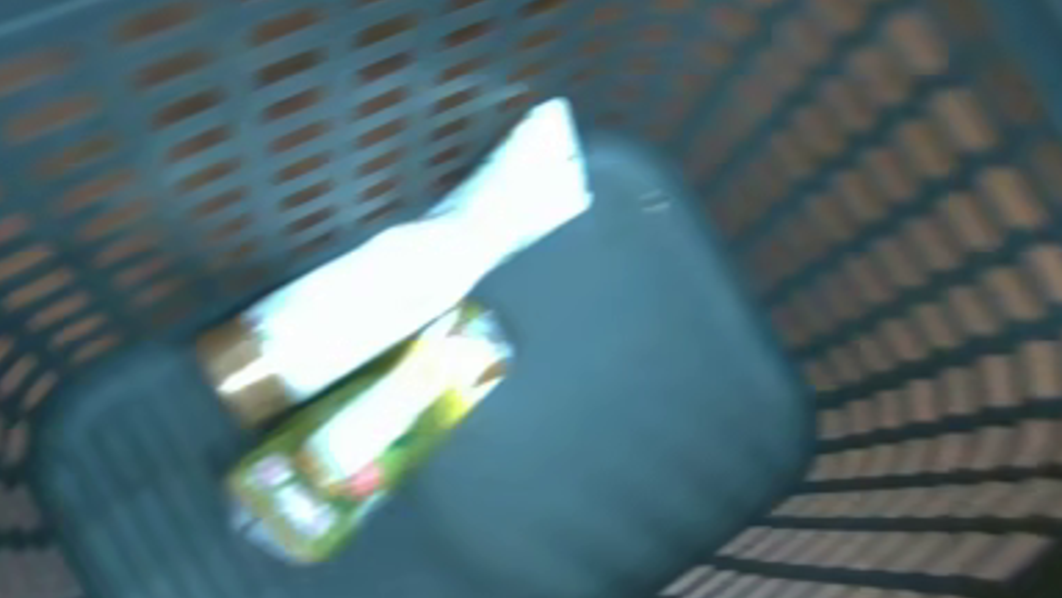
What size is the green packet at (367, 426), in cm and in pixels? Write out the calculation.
Physical span ≈ 14.7 cm
Endpoints: (255, 539), (483, 310)
Span in the image = √((483 − 255)² + (539 − 310)²) = 323 px
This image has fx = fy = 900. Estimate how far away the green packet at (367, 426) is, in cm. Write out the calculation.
Depth = focal length × physical span / span in the image = 900 × 14.7 / 323 = 41.0 cm
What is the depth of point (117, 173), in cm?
29.1
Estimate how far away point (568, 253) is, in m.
0.488
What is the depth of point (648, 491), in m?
0.474
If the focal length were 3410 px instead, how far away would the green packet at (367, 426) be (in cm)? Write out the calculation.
Depth = focal length × physical span / span in the image = 3410 × 14.7 / 323 = 155.2 cm
